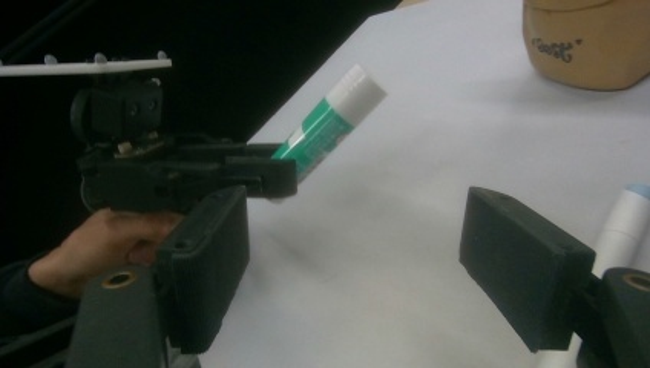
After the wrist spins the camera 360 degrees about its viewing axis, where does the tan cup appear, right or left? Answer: Right
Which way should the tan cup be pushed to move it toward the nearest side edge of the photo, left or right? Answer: Right
